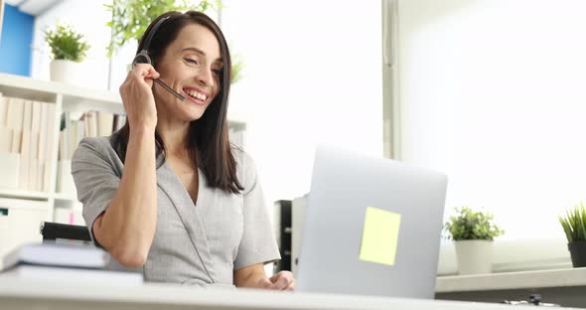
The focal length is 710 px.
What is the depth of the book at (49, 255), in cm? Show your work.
Edge pixels: (3, 257), (108, 257)
True size ≈ 11.6 cm
Size in pixels = 108 − 3 = 105 px
Depth = focal length × true size / size in pixels = 710 × 11.6 / 105 = 78.4 cm
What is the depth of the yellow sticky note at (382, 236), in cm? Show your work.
Edge pixels: (384, 209), (376, 263)
True size ≈ 9.7 cm
Size in pixels = √((384 − 376)² + (263 − 209)²) = 55 px
Depth = focal length × true size / size in pixels = 710 × 9.7 / 55 = 125.2 cm
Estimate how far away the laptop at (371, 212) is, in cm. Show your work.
Edge pixels: (379, 157), (361, 295)
True size ≈ 24.5 cm
Size in pixels = √((379 − 361)² + (295 − 157)²) = 139 px
Depth = focal length × true size / size in pixels = 710 × 24.5 / 139 = 125.1 cm
